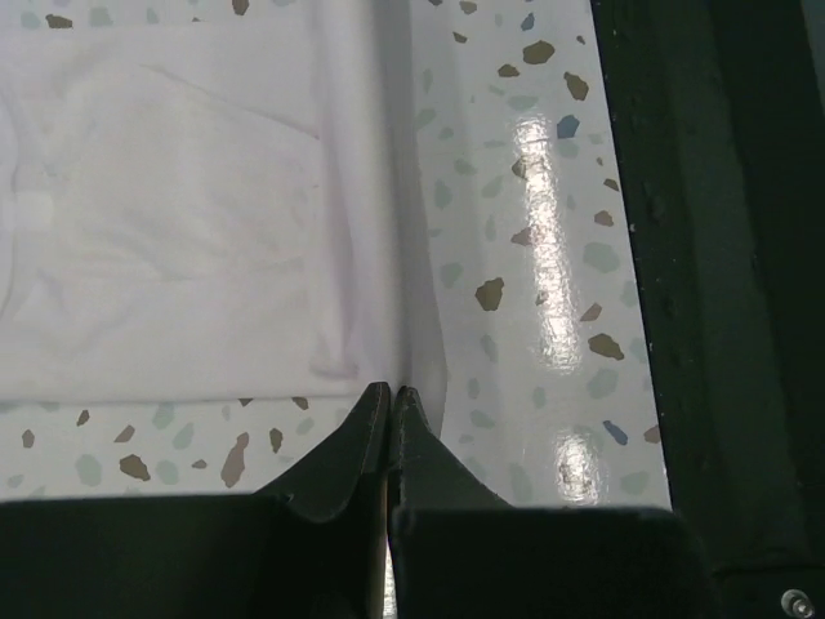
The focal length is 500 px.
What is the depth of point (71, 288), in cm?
30.0
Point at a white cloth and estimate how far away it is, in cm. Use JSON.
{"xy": [175, 254], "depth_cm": 29.8}
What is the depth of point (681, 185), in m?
0.277
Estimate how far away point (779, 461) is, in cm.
25.5
